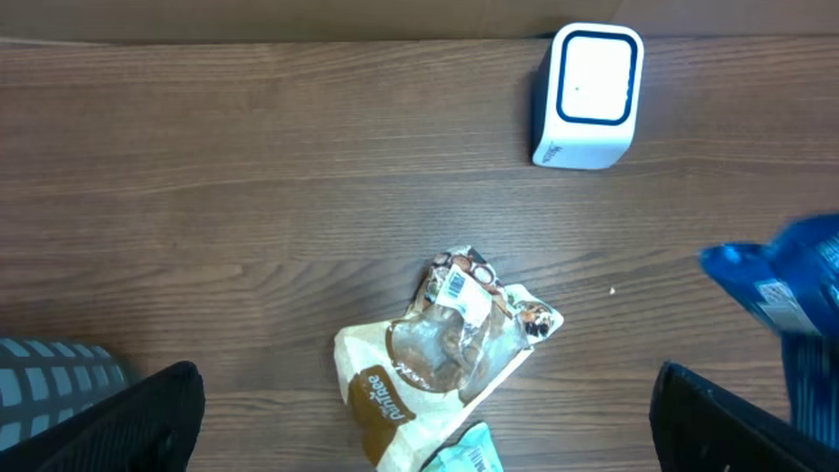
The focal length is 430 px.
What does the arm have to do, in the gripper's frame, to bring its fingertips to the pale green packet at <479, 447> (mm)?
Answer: 53 millimetres to the right, 270 millimetres down and 193 millimetres forward.
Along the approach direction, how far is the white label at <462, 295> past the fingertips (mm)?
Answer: 251 millimetres.
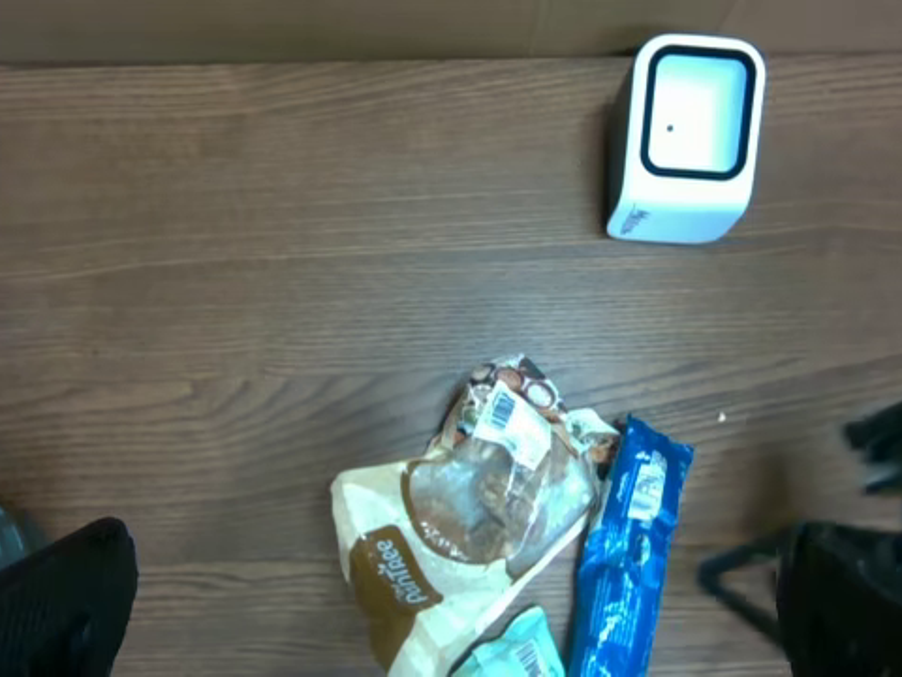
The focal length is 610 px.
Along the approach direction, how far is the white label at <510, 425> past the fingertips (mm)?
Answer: 265 millimetres.
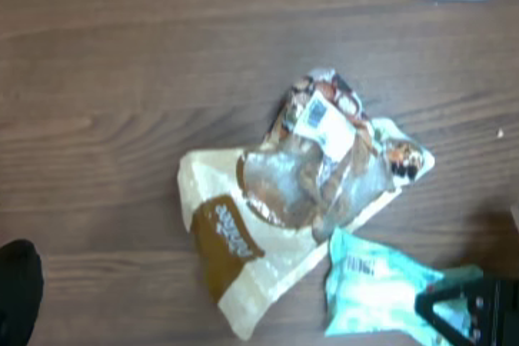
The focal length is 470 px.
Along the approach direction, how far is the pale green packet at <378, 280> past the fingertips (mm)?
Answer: 208 millimetres.
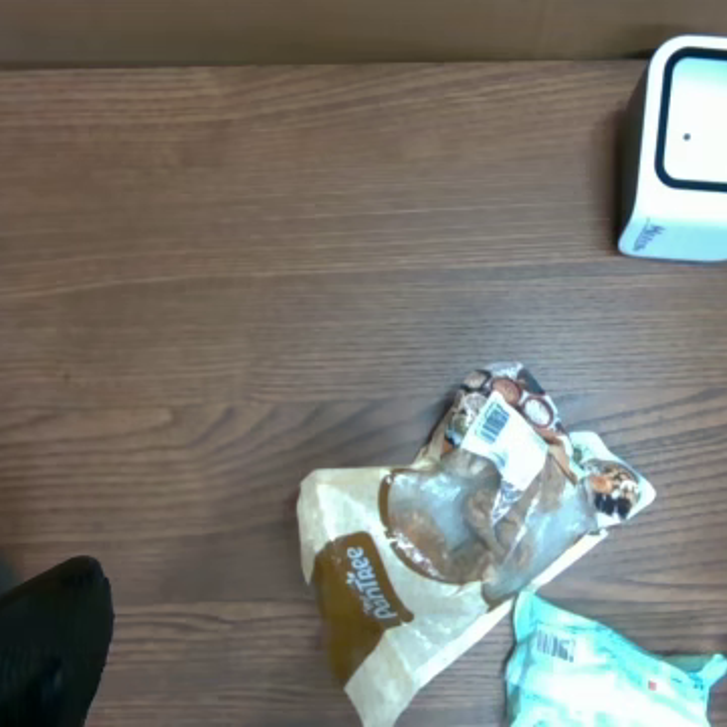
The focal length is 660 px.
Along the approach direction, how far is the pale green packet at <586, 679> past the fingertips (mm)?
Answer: 189 millimetres.
